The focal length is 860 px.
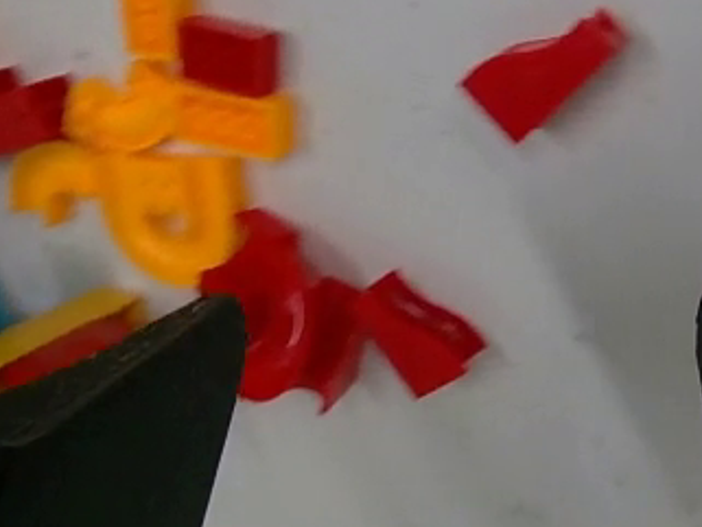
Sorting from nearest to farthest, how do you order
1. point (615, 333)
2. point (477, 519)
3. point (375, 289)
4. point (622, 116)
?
point (622, 116)
point (615, 333)
point (375, 289)
point (477, 519)

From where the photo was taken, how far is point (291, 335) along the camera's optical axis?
0.779 ft

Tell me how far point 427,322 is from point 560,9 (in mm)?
88

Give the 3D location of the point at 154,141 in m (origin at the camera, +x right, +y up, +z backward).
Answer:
(-0.054, 0.035, -0.252)

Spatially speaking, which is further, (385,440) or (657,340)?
(385,440)

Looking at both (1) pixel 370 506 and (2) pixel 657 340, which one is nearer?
(2) pixel 657 340

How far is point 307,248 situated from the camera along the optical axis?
248mm

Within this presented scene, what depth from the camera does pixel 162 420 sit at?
127 millimetres

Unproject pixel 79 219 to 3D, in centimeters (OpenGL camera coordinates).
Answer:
(-8.5, 1.4, -29.0)

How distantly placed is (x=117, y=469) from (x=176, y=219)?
156mm

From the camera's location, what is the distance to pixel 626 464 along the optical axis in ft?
0.74

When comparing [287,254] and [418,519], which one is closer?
[287,254]

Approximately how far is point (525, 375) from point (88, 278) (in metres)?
0.15

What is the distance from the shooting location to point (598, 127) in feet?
0.63

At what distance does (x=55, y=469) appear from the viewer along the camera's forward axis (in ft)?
0.33

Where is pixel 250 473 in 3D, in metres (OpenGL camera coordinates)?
(-0.032, -0.070, -0.300)

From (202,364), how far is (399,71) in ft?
0.33

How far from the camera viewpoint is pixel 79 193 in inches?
11.15

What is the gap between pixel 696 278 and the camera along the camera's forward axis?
193mm

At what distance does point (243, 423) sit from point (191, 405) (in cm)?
15.8

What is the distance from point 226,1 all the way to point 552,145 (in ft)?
0.31

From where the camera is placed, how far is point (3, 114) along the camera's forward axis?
0.26 meters

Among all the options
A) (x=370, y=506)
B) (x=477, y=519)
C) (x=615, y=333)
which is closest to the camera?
(x=615, y=333)
